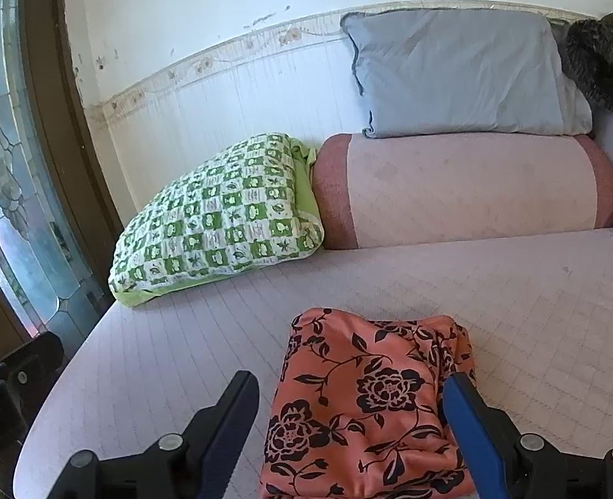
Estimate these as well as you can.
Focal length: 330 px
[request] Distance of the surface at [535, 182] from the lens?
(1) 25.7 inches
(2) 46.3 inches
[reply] 1
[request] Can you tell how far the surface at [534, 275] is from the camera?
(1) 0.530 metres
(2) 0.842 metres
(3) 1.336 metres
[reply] 1
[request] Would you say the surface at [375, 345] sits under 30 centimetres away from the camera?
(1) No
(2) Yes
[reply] 1
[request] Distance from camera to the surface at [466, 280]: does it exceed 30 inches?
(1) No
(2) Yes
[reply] 1
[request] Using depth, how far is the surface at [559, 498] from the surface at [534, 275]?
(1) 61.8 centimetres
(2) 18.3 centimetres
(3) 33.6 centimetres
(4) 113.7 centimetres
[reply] 1
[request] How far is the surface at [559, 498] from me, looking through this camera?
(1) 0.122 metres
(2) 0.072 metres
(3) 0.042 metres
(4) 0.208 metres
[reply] 3
